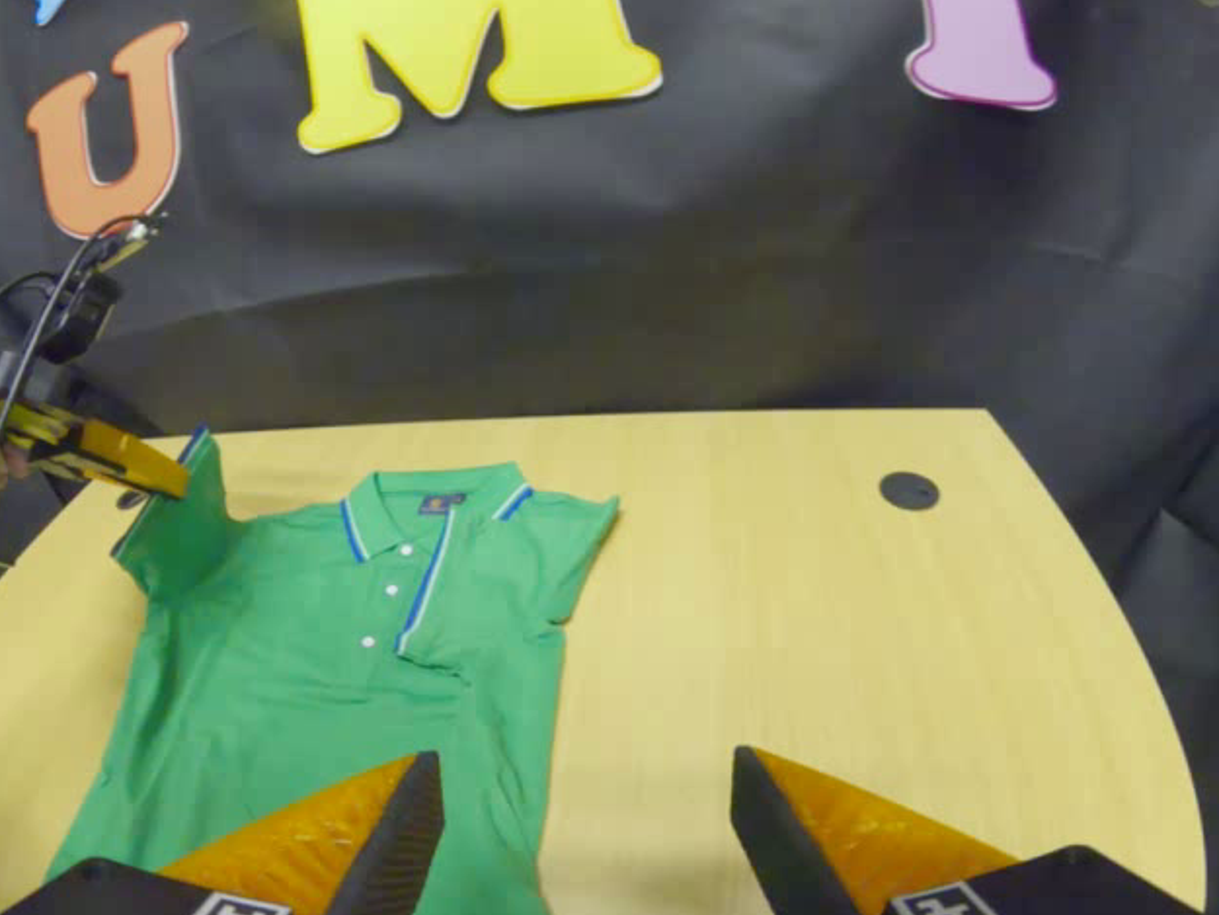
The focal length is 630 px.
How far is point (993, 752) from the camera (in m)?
0.274
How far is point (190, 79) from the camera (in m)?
0.425
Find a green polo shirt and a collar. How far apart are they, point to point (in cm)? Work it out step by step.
Green polo shirt: pixel (348, 648), depth ≈ 41.1 cm
Collar: pixel (496, 482), depth ≈ 56.1 cm
Gap in the image plane ≈ 16.2 cm
Depth gap = 56.1 - 41.1 = 15.0 cm
Distance = √(gap in the image plane² + depth gap²) = √(16.2² + 15.0²) = 22.1 cm
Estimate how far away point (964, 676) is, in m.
0.325
